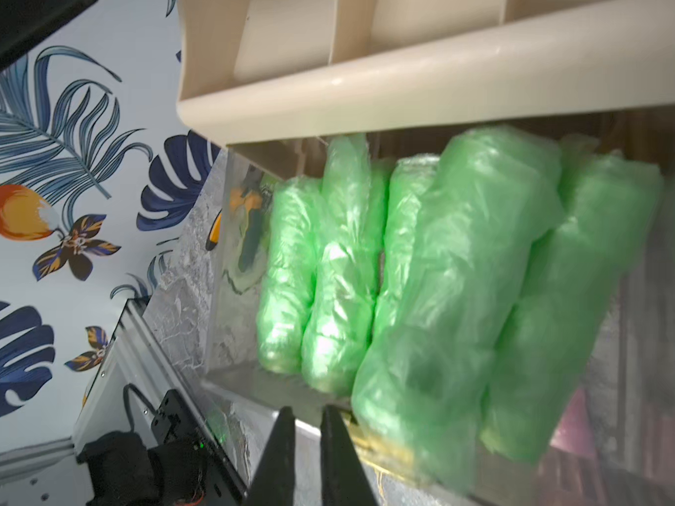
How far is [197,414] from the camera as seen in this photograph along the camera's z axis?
0.459 meters

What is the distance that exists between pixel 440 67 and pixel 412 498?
338 mm

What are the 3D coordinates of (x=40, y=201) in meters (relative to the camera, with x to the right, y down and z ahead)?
(-0.417, -0.067, 0.427)

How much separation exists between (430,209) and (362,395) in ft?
0.223

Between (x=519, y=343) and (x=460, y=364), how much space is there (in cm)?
2.4

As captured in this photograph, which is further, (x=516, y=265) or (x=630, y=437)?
(x=630, y=437)

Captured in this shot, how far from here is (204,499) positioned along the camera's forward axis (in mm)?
415

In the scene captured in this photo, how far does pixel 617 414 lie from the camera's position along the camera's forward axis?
0.259m

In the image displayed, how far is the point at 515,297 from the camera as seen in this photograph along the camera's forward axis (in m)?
0.120

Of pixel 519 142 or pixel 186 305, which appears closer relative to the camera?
pixel 519 142

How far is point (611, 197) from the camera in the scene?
0.379ft

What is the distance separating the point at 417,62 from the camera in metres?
0.098

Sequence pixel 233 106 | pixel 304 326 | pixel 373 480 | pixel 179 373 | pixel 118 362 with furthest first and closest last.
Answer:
pixel 118 362 → pixel 179 373 → pixel 373 480 → pixel 304 326 → pixel 233 106

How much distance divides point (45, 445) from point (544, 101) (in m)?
0.846

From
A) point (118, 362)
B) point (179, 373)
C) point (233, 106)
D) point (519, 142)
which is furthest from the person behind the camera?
point (118, 362)

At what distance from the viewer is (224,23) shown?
6.62 inches

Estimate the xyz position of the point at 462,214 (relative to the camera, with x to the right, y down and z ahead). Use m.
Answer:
(0.042, -0.013, 0.118)

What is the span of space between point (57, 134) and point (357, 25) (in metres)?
0.488

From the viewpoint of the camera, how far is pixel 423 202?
13.8cm

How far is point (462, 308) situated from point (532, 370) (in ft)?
0.105

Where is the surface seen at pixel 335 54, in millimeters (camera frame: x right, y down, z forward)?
(-1, -68, 118)

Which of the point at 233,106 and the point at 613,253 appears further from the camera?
the point at 233,106

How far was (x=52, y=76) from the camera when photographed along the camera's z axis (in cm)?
38.2
